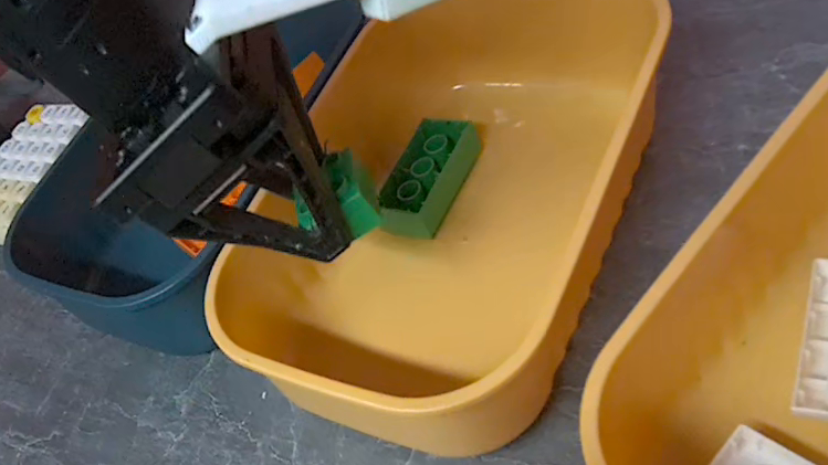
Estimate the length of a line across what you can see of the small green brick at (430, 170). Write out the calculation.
True span ≈ 7.3 cm
Opposite edges: (396, 233), (458, 121)
Apparent span = √((458 − 396)² + (233 − 121)²) = 128 px
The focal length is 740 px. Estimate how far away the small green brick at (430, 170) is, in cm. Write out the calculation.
Depth = focal length × true span ÷ apparent span = 740 × 7.3 ÷ 128 = 42.2 cm
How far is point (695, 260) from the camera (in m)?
0.262
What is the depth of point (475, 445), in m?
0.304
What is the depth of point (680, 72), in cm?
40.0
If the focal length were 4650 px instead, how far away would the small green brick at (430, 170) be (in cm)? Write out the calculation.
Depth = focal length × true span ÷ apparent span = 4650 × 7.3 ÷ 128 = 265.2 cm
